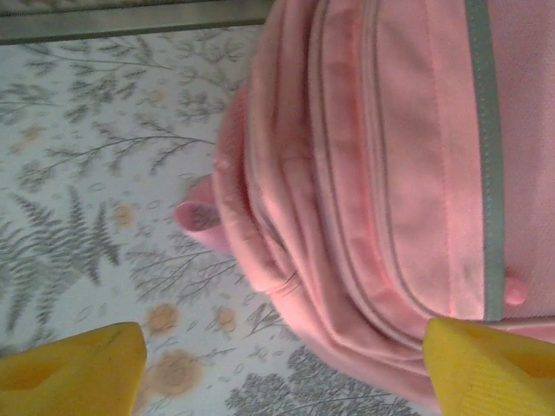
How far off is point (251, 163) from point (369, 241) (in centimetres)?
8.3

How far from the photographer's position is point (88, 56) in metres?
0.268

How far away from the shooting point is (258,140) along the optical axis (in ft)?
0.618

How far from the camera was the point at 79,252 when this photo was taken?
245 millimetres

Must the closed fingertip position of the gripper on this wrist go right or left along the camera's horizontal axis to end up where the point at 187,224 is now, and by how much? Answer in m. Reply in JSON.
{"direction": "left", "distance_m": 0.064}

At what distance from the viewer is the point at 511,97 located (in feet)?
0.597

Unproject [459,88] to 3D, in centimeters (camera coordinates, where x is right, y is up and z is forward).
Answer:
(9.3, 6.2, 17.4)

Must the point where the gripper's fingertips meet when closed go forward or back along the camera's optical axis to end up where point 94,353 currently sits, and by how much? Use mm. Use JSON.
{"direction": "back", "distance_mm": 21}

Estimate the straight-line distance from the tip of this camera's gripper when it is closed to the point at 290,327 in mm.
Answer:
143

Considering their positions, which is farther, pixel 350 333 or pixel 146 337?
pixel 146 337

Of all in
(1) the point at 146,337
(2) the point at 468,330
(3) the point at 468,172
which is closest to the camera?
(2) the point at 468,330

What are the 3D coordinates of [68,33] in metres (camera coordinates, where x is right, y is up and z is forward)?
(-0.174, 0.144, 0.276)

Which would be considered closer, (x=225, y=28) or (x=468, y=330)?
(x=468, y=330)

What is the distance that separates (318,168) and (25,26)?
275 mm

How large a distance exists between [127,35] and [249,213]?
0.190 metres

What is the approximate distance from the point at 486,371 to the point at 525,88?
17.7cm

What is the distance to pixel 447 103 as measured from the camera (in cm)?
17.6

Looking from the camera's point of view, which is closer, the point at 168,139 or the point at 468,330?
the point at 468,330

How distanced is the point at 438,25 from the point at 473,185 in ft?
0.279

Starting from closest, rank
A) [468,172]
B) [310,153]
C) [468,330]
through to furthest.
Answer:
[468,330]
[468,172]
[310,153]

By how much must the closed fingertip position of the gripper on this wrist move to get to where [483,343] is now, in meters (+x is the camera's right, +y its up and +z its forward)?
(0.043, 0.006, -0.020)

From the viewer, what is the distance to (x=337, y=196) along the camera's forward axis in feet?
0.648

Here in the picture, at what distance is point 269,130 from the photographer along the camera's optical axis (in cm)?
19.0

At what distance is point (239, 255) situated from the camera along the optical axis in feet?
0.687

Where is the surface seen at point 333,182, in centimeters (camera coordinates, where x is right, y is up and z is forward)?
(3.1, 1.5, 19.7)

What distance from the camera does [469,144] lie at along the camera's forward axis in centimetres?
17.4

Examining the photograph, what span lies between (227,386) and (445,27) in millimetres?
259
